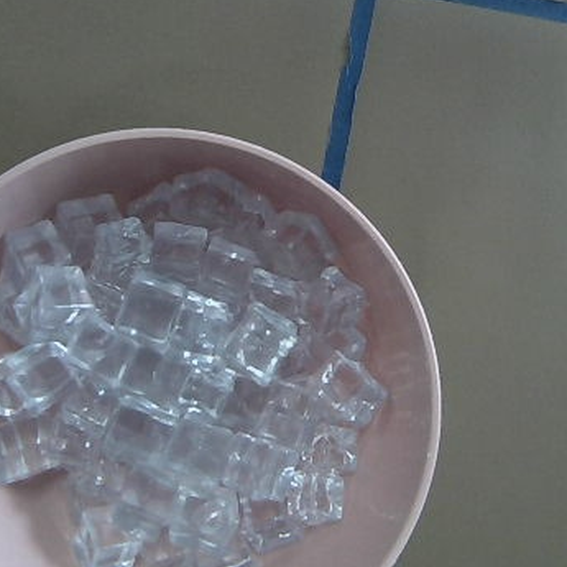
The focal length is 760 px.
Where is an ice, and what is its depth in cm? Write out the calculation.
Location: (79, 216)
Endpoints: (62, 239), (117, 212)
Size in the image = sqrt((117 - 62)**2 + (239 - 212)**2) = 61 px
Actual size ~ 2.5 cm
Distance = focal length * actual size / size in the image = 760 * 2.5 / 61 = 31.1 cm
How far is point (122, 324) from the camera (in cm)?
30.8
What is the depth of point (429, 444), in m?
0.276
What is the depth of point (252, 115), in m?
0.369
